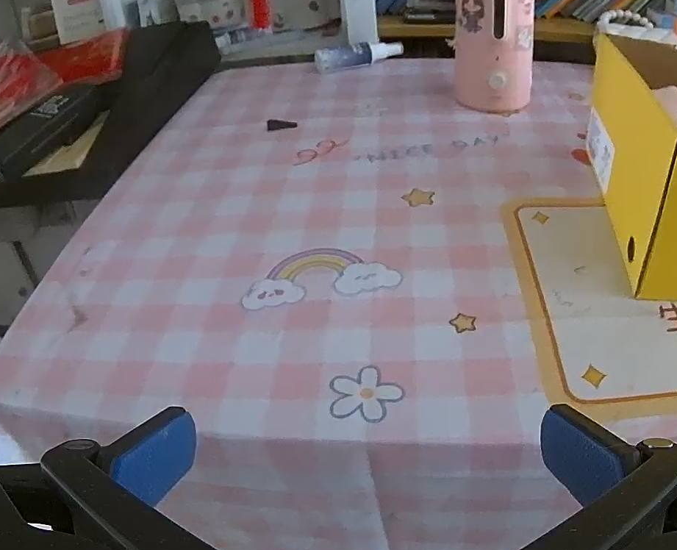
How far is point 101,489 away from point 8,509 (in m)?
0.02

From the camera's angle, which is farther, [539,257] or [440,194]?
[440,194]

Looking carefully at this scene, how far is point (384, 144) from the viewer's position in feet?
1.64

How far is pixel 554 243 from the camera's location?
1.204 feet

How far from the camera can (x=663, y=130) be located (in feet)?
0.86

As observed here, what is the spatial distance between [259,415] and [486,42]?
0.41 m

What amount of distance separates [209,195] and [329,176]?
0.345 feet

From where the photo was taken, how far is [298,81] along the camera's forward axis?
0.66 metres

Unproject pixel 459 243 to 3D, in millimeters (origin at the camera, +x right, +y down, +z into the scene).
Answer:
(84, -22, 376)

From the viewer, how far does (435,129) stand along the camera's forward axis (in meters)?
0.52

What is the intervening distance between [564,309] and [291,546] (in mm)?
221

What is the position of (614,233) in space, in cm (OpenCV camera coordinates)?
(20.2, -3.1, 36.7)

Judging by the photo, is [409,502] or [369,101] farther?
[369,101]

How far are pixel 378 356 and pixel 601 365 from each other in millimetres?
127

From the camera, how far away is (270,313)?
34.1 centimetres

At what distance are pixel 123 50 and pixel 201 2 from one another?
0.21 meters

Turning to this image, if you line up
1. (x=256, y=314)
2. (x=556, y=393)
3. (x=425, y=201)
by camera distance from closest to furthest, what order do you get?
(x=556, y=393) → (x=256, y=314) → (x=425, y=201)

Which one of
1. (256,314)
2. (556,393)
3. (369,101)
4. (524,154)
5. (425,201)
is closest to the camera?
(556,393)

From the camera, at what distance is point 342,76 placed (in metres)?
0.66

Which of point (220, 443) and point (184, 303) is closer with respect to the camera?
point (220, 443)

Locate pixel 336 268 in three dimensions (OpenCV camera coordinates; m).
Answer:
(-0.002, -0.005, 0.369)

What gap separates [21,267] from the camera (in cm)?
110.9

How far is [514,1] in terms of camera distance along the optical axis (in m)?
0.46
